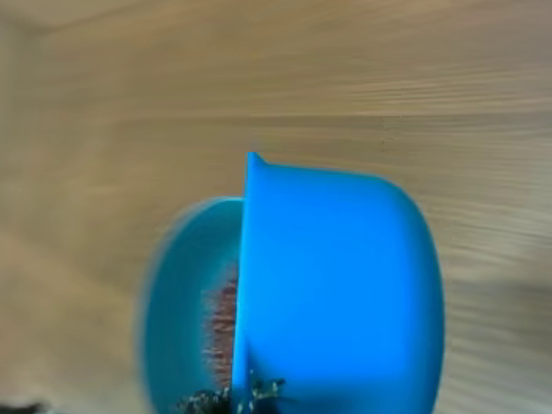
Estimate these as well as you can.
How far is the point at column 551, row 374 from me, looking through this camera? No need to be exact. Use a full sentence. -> The point at column 551, row 374 lies at roughly 285 millimeters from the camera.
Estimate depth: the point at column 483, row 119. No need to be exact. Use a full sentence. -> The point at column 483, row 119 sits 349 millimeters from the camera.
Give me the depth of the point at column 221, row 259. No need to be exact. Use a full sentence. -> The picture puts the point at column 221, row 259 at a depth of 392 millimeters.
